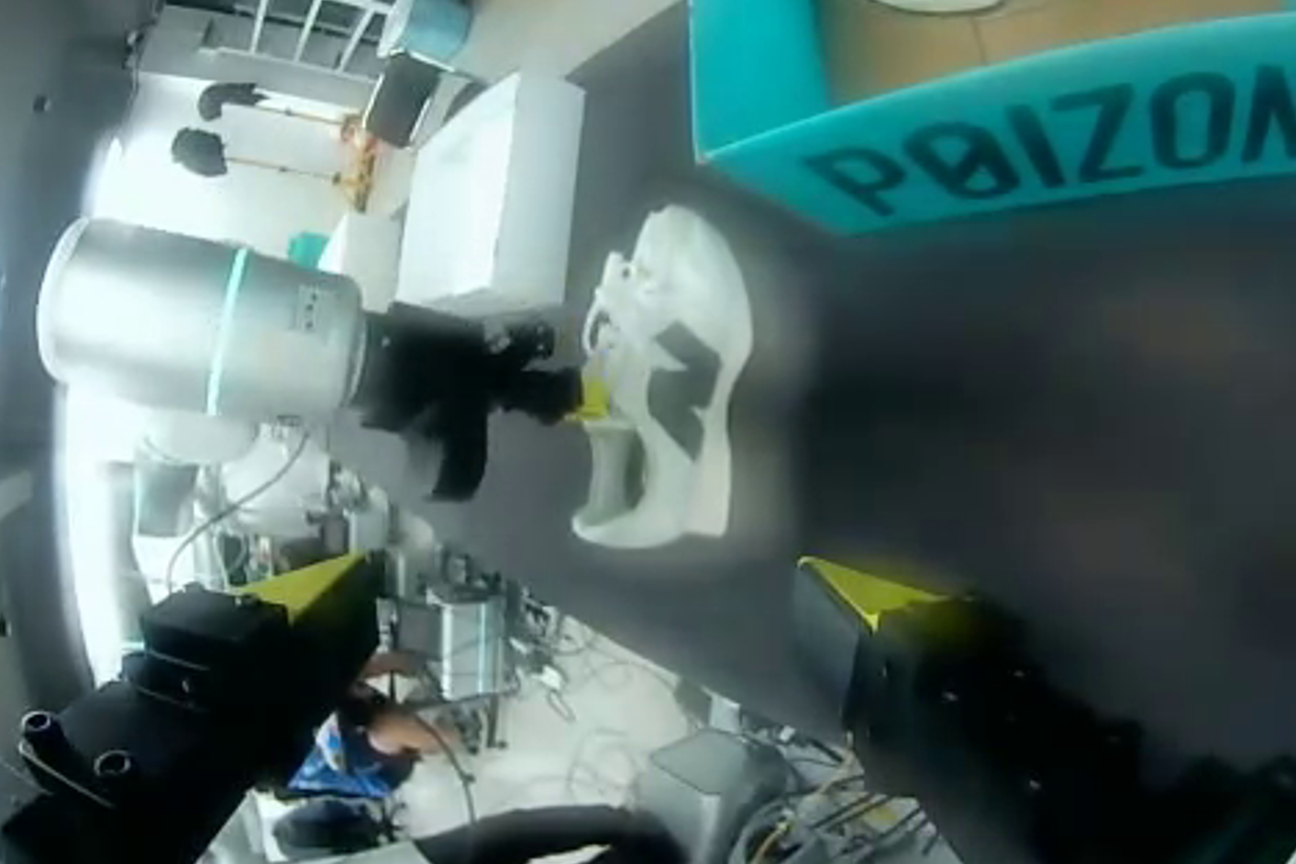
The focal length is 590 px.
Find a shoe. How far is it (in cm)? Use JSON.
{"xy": [668, 328], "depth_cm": 45.8}
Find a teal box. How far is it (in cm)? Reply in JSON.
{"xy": [890, 170], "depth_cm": 28.1}
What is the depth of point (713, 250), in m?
0.480
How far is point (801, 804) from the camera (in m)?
0.871
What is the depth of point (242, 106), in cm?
388.4
